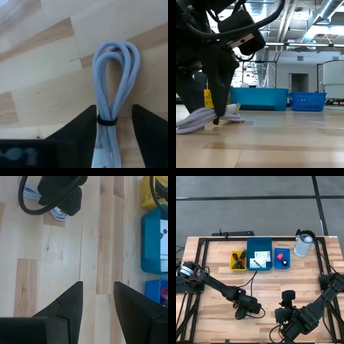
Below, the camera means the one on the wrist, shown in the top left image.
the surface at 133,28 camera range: 9.9 centimeters
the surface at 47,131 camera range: 15.8 centimeters
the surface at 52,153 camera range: 3.6 centimeters
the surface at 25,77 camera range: 16.4 centimeters
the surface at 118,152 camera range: 10.6 centimeters
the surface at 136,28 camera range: 9.8 centimeters
